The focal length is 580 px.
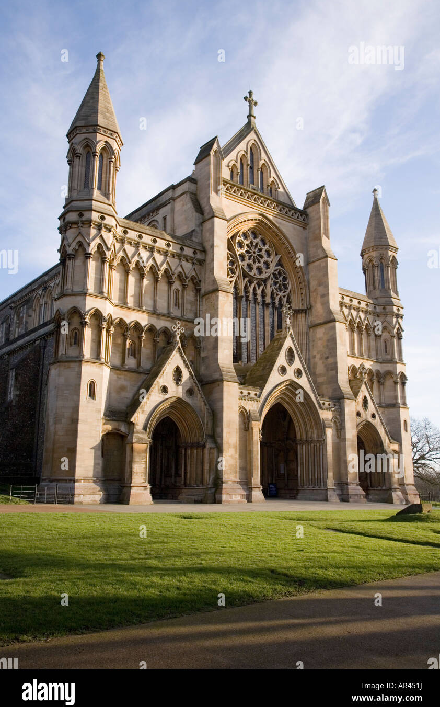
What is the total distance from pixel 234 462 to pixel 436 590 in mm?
21084

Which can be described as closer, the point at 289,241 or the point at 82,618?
the point at 82,618

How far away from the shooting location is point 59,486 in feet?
81.5

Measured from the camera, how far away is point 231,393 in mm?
29658

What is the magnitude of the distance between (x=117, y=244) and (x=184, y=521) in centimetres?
1736

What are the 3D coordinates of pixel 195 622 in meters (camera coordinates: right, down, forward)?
(-0.27, 2.95, 6.34)

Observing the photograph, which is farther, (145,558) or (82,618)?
(145,558)

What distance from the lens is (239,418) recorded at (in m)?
30.4

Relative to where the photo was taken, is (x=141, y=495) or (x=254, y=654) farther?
(x=141, y=495)

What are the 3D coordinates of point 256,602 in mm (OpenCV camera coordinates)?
(465, 3178, 7379)

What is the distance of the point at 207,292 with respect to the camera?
32.5 metres

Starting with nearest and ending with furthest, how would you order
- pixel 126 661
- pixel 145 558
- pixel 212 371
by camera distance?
pixel 126 661 → pixel 145 558 → pixel 212 371

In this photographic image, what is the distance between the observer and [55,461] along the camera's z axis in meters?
25.4

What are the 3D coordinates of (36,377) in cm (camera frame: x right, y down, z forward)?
(-1081, 143, 3407)

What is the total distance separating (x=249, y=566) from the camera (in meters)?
9.31

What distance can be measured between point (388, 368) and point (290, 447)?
34.6ft

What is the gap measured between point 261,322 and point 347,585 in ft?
95.4

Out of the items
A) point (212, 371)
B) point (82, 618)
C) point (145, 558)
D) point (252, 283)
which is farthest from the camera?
point (252, 283)

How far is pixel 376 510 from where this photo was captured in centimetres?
2541

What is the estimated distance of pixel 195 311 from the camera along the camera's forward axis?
3272 cm

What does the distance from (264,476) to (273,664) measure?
31.8m
